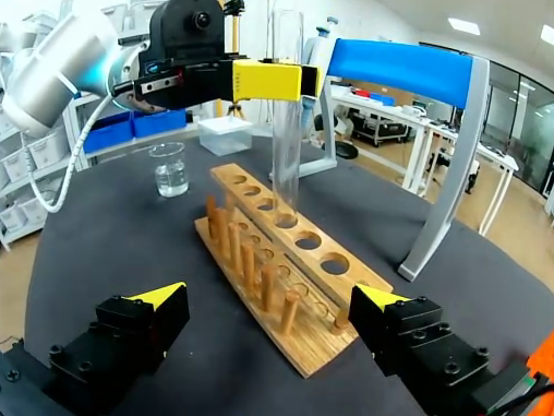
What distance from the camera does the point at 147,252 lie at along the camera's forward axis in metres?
0.269

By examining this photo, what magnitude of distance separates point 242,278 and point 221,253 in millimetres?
45

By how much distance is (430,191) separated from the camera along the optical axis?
2057mm

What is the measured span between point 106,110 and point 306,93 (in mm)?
2304

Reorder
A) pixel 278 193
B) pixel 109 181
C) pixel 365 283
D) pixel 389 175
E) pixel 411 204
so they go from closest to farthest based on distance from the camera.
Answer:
pixel 365 283, pixel 278 193, pixel 411 204, pixel 109 181, pixel 389 175

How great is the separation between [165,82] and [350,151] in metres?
1.806

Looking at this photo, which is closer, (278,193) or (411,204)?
(278,193)

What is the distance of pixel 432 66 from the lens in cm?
18.4

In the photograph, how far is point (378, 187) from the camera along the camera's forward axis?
1.425 ft

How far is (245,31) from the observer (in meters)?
1.921

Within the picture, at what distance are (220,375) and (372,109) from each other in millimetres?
1985

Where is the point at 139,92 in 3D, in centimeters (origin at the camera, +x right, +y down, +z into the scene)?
(-9.9, -8.3, 12.9)

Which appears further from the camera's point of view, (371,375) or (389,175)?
(389,175)

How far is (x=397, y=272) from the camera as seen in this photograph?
0.834 ft

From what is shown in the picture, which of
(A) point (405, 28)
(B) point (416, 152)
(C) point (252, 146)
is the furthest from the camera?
(A) point (405, 28)

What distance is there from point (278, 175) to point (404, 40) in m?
5.527

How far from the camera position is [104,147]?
1.288m

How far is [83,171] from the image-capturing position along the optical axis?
477mm

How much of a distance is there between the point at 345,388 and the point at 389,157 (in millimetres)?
3090

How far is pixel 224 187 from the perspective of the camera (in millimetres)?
253

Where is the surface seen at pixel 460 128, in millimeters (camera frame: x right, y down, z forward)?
(196, -83, 175)

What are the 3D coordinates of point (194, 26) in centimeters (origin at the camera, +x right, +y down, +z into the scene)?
(-6.9, -15.5, 14.2)

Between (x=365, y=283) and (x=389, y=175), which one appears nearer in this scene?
(x=365, y=283)
